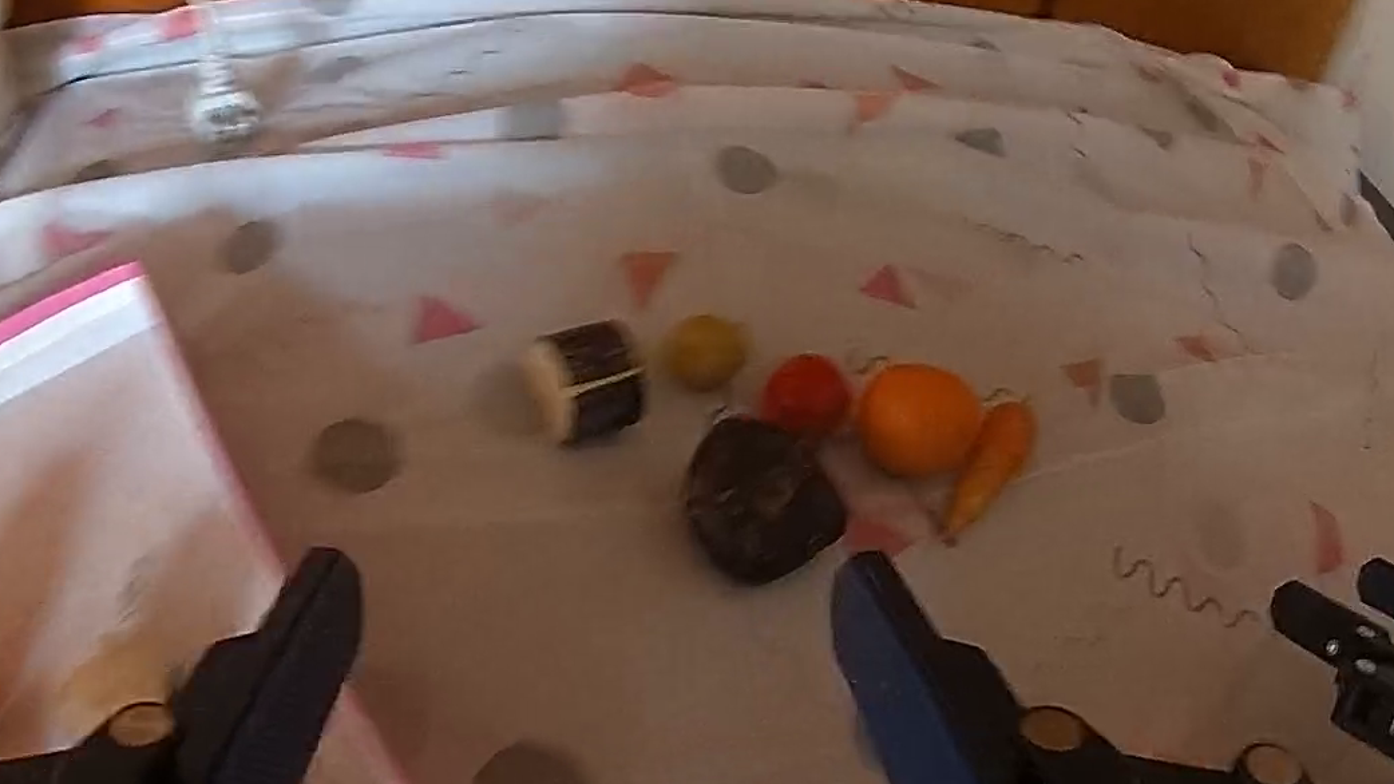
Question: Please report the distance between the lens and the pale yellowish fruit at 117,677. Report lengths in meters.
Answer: approx. 0.172 meters

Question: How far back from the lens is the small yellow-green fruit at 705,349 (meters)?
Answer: approx. 0.277 meters

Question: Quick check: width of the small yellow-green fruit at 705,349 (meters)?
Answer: approx. 0.030 meters

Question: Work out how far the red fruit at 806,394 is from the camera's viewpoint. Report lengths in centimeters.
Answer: approx. 26.4 centimeters

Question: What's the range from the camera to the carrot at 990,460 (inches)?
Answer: approx. 10.0 inches

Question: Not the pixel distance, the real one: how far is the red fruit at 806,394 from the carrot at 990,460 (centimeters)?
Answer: approx. 7.0 centimeters

